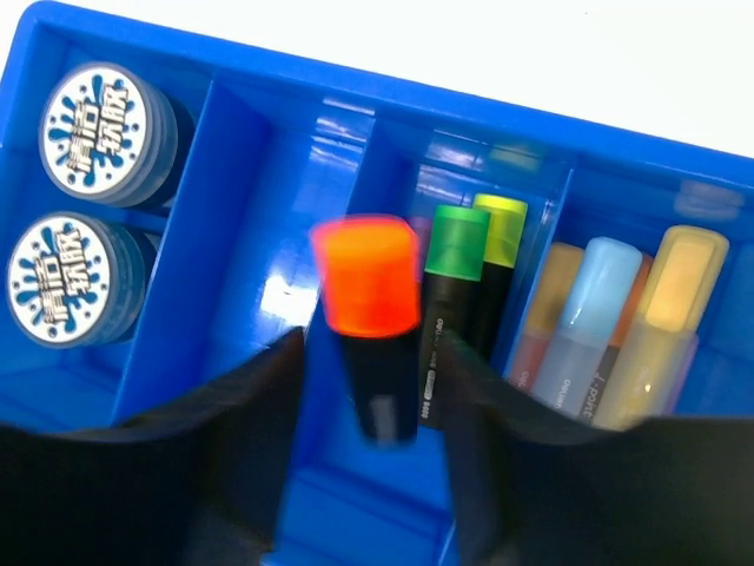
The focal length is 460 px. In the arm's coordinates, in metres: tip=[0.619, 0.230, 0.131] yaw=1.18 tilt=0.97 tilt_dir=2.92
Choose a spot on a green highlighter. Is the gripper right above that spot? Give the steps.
Green highlighter: at (454, 284)
Spot straight below the gripper: (412, 331)
Offset right in the image ~ 0.020 m
Offset up in the image ~ 0.022 m
Image right, in the arm's axes = (cos(yaw), sin(yaw)) = (cos(1.18), sin(1.18)) = (0.381, 0.925)
Image up, in the arm's axes = (-sin(yaw), cos(yaw)) = (-0.925, 0.381)
Move = offset right * image right + offset up * image up = 0.020 * (0.381, 0.925) + 0.022 * (-0.925, 0.381) = (-0.013, 0.027) m
Goal = tip + move = (0.619, 0.230) + (-0.013, 0.027) = (0.606, 0.257) m
Distance to move = sqrt((-0.013)**2 + 0.027**2) = 0.030 m
Lined up (within 0.02 m)? 0.030 >= 0.02, so no
